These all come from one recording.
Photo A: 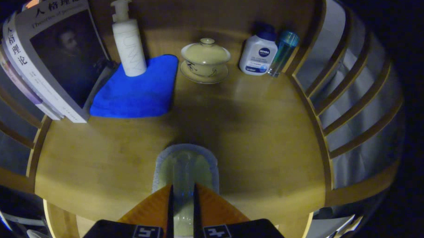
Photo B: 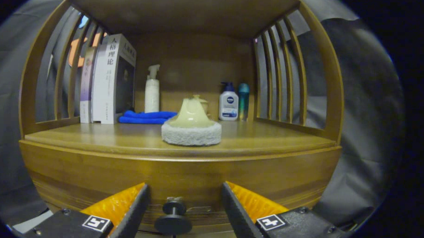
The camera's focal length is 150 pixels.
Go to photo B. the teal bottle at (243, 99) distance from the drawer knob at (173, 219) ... 46.0 centimetres
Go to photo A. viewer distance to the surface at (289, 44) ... 22.8 centimetres
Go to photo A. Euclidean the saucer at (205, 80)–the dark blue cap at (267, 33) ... 15.8 centimetres
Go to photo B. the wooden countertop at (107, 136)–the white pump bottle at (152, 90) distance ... 28.2 centimetres
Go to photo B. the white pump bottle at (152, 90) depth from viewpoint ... 41.5 centimetres
